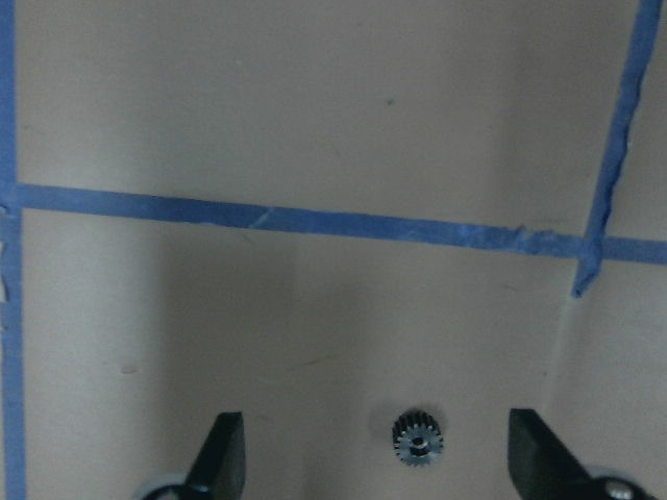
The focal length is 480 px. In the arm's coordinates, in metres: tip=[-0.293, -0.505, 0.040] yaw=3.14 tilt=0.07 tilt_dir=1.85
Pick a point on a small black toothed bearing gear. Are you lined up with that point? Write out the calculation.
Small black toothed bearing gear: at (418, 436)
Going straight down, the gripper lands at: (363, 360)
Offset right in the image ≈ 0.023 m
Offset up in the image ≈ -0.033 m
Image right, in the arm's axes = (cos(yaw), sin(yaw)) = (cos(3.14), sin(3.14)) = (-1.000, 0.002)
Image up, in the arm's axes = (-sin(yaw), cos(yaw)) = (-0.002, -1.000)
Move = offset right × image right + offset up × image up = 0.023 × (-1.000, 0.002) + (-0.033) × (-0.002, -1.000) = (-0.023, 0.033) m
Target = tip + move = (-0.293, -0.505) + (-0.023, 0.033) = (-0.316, -0.472) m
Length of the move = √((-0.023)² + 0.033²) = 0.040 m
Lined up (within 0.02 m)? 0.040 ≥ 0.02, so no
